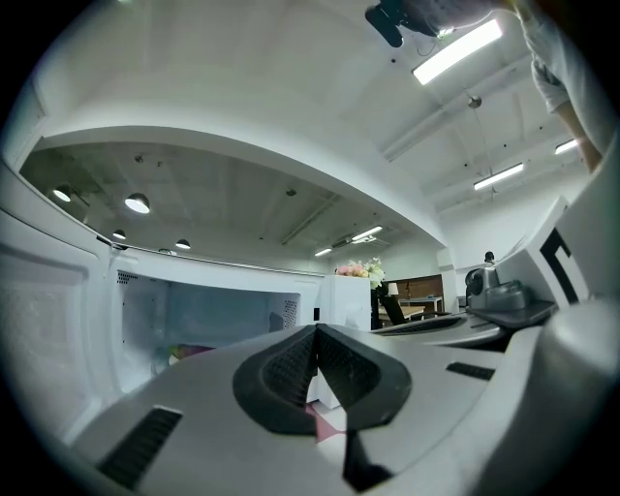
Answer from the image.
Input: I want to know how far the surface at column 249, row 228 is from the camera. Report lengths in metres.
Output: 4.36
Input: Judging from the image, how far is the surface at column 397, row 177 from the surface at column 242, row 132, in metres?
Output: 2.58
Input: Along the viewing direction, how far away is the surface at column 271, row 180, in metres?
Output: 2.63
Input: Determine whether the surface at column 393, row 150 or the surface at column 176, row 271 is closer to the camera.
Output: surface at column 176, row 271
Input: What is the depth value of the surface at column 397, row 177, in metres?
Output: 2.32
